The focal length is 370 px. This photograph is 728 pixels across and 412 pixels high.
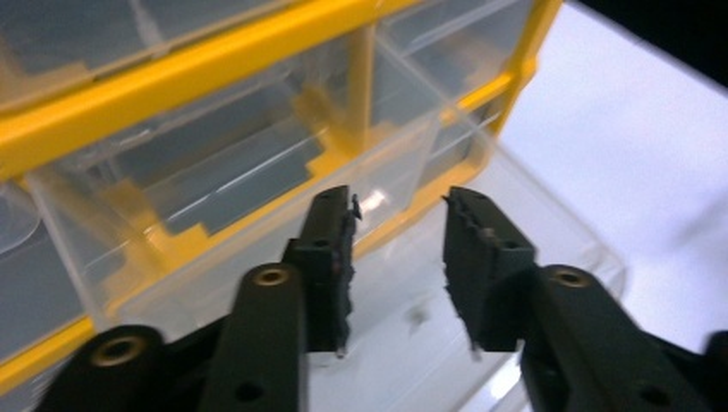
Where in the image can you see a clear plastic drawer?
[400, 282]

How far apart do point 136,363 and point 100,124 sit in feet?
0.245

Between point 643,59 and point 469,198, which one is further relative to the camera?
point 643,59

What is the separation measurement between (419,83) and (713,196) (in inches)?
14.90

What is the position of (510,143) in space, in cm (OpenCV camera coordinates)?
(14.8, -6.4, 37.5)

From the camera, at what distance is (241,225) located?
183 millimetres

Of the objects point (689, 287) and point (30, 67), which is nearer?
point (30, 67)

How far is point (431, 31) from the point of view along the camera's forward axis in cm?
15.3

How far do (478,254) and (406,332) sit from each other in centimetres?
21.1

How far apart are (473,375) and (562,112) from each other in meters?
0.293

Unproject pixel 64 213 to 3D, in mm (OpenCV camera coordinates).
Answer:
(-90, 2, 111)

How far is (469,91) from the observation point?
23.4 centimetres

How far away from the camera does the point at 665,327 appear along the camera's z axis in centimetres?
28.6

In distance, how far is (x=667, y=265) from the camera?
1.024 feet

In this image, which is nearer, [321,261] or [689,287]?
[321,261]

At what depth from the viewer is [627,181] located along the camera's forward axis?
35.5 cm

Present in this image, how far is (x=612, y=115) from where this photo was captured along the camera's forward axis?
1.308 feet

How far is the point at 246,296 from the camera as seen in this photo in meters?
0.068
